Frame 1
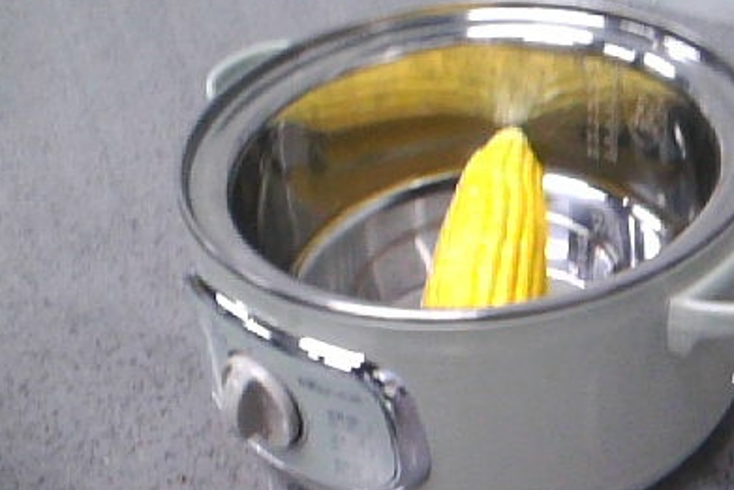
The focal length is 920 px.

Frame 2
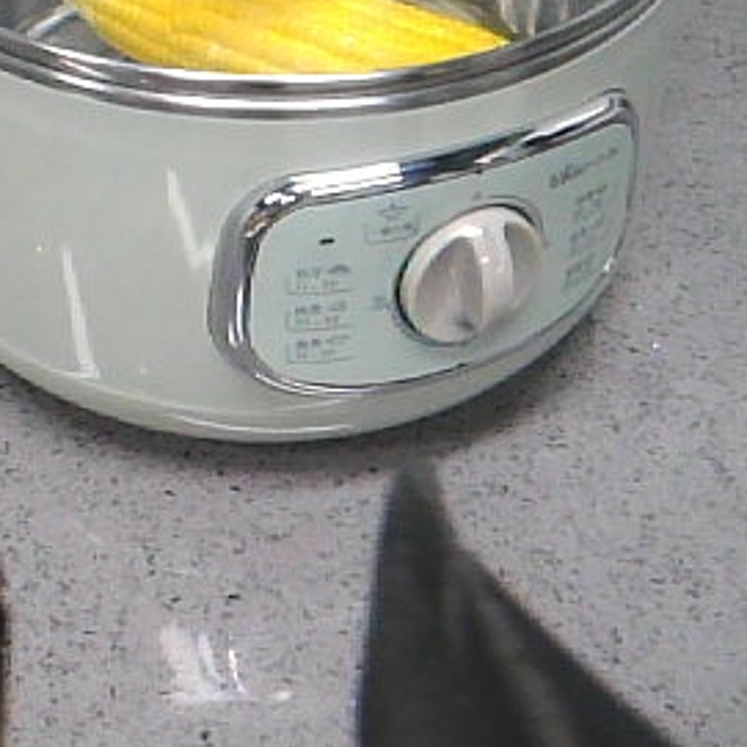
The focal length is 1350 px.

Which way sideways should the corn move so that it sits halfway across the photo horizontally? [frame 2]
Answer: Right
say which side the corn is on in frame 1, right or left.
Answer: Right
